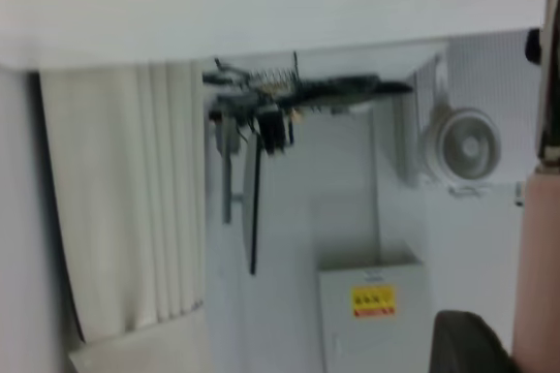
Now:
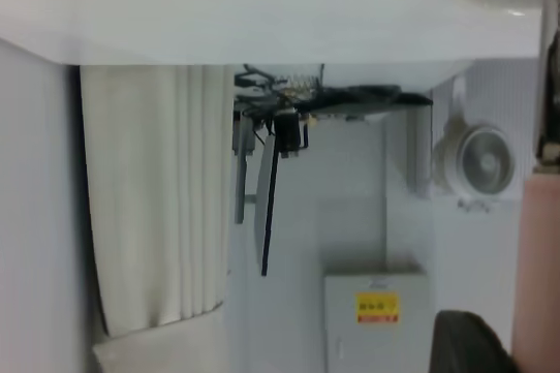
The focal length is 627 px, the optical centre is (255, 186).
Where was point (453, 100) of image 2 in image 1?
[436, 85]
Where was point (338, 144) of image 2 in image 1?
[326, 138]
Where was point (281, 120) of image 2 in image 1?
[265, 118]
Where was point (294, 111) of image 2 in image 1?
[277, 107]
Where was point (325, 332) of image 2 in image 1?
[323, 327]
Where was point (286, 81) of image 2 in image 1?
[262, 76]
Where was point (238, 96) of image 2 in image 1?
[217, 97]
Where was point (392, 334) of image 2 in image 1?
[389, 326]
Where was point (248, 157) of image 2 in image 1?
[233, 156]
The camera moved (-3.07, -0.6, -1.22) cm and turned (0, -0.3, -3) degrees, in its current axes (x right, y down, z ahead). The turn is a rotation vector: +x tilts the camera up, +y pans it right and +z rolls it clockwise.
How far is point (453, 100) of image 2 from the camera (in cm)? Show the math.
Match in image 1: (436, 85)
Lens distortion: small
With the camera's turn undone = (436, 85) rotated by (0, 0.3, 3) degrees = (445, 95)
Parallax in x = 445 − 453 = -8 px, too small to triangulate
Depth ≈ 227.2 cm
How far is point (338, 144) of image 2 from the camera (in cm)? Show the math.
Match in image 1: (326, 138)
Lens distortion: small
With the camera's turn undone = (326, 138) rotated by (0, 0.3, 3) degrees = (332, 142)
Parallax in x = 332 − 338 = -6 px, too small to triangulate
Depth ≈ 277.7 cm
